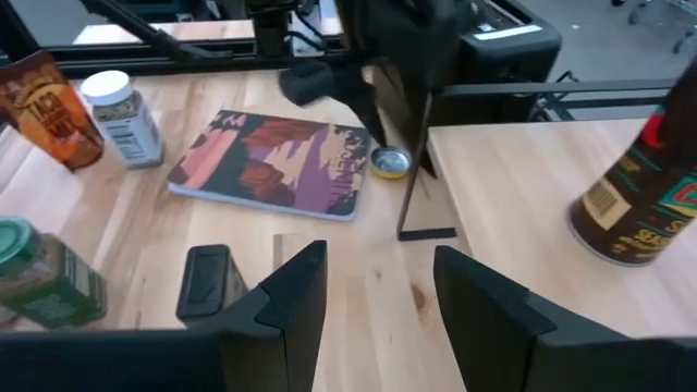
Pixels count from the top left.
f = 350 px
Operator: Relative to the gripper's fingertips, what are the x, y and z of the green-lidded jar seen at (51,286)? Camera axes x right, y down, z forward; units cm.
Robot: (-23.6, 4.8, 15.3)
